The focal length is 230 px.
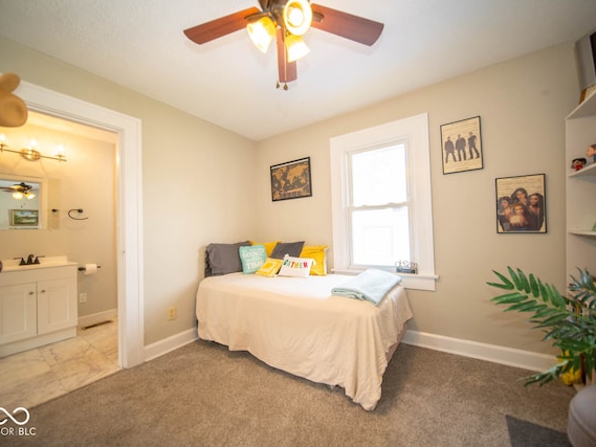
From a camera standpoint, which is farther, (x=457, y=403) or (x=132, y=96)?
(x=132, y=96)

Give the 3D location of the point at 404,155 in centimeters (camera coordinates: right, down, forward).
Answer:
(112, -71, 236)

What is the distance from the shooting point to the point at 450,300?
209 centimetres

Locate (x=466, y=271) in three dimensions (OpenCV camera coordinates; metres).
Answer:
(1.53, 0.44, 2.03)

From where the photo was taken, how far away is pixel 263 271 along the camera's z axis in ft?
8.55

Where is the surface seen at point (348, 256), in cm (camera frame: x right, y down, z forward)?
(60, 40, 271)

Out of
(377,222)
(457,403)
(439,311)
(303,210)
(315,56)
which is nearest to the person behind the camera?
(457,403)

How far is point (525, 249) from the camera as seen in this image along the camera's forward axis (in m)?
1.81

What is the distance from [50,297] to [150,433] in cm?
228

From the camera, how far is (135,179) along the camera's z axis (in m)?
2.19

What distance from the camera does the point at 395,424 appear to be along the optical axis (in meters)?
1.35

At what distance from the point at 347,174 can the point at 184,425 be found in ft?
8.45

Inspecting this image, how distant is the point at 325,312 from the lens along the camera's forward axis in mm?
1645

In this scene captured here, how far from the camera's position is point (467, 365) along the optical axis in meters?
1.86

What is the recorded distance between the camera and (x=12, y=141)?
2759 mm

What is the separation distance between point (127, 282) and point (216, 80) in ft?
6.45

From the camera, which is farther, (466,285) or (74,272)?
(74,272)

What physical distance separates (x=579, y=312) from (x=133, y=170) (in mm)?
3657

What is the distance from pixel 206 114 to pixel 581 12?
3.15m

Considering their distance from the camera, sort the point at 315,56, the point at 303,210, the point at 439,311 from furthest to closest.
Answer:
the point at 303,210, the point at 439,311, the point at 315,56

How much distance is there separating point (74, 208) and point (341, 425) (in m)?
3.96

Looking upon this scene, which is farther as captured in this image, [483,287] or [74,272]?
[74,272]

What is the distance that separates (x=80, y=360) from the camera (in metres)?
2.23
